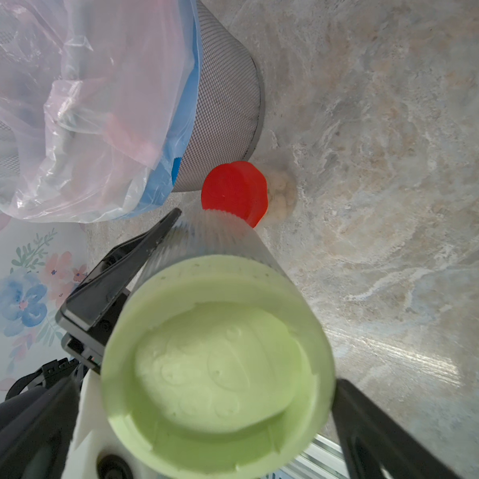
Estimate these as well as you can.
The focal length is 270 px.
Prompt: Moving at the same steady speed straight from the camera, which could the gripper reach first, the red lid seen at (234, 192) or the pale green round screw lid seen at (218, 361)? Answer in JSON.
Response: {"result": "the pale green round screw lid"}

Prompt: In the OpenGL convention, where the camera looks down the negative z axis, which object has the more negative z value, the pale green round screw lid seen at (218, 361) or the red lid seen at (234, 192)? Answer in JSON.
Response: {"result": "the red lid"}

